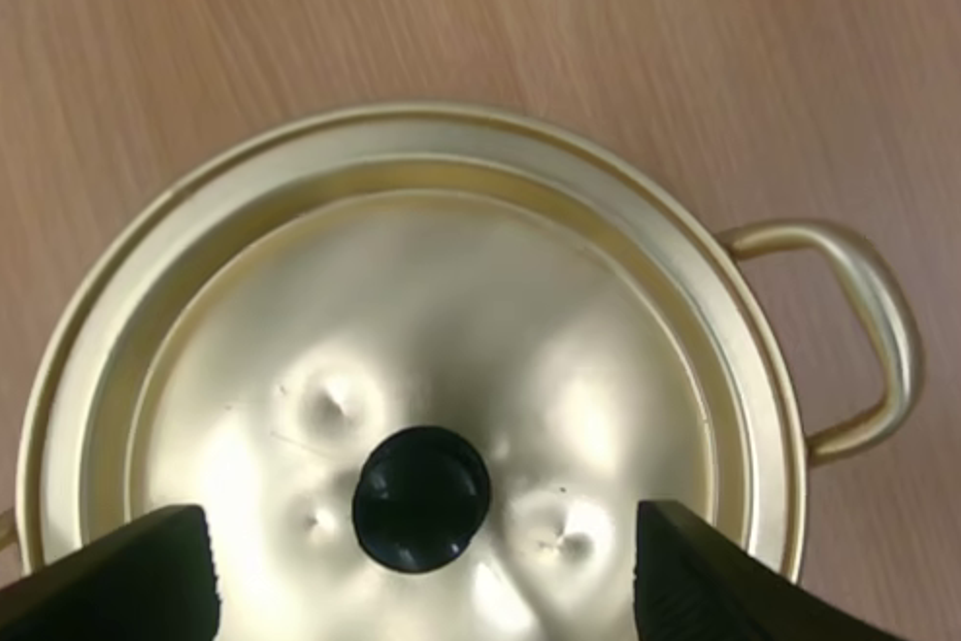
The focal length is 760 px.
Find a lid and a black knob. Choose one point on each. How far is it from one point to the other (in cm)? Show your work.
Lid: pixel (416, 338), depth ~ 17.7 cm
Black knob: pixel (424, 484), depth ~ 15.4 cm
Offset across the image ~ 3.0 cm
Depth offset = 17.7 - 15.4 = 2.3 cm
Straight-line distance = sqrt(offset across the image**2 + depth offset**2) = sqrt(3.0**2 + 2.3**2) = 3.8 cm
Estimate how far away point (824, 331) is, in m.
0.242
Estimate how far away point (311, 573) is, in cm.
17.3
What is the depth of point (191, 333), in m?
0.177
